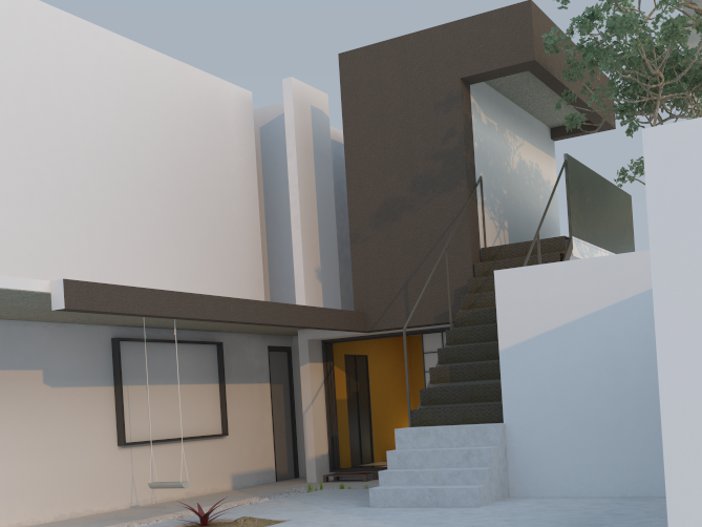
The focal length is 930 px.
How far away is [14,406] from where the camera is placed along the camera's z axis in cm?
975

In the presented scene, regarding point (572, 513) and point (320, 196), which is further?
point (320, 196)

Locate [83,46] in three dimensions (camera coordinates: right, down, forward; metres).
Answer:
(-3.14, -2.51, 11.46)

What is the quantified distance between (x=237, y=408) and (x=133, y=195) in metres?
3.25

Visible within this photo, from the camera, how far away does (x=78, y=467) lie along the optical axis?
10.3 meters

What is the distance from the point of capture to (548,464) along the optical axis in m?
8.69

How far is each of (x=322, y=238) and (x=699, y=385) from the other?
989 cm

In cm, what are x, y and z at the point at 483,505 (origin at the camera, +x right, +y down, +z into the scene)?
(122, 221, 829)

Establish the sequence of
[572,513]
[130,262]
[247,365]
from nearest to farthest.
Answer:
[572,513] < [130,262] < [247,365]

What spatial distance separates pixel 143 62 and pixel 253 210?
265cm

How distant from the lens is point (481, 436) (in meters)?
8.91

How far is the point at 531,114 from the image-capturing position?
14.3 m

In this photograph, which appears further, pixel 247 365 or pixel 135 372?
pixel 247 365

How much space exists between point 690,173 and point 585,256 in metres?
7.68

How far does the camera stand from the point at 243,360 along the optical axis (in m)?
13.2

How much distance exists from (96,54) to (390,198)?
3.99 m

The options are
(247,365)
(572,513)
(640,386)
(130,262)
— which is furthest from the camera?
(247,365)

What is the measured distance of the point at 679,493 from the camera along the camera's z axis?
4262 mm

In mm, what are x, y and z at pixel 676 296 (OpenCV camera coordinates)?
(1547, 154, 4380)

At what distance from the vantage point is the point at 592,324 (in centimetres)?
863

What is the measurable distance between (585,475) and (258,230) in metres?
6.97

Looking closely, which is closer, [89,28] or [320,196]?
[89,28]

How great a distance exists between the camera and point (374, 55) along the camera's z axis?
12.7 meters
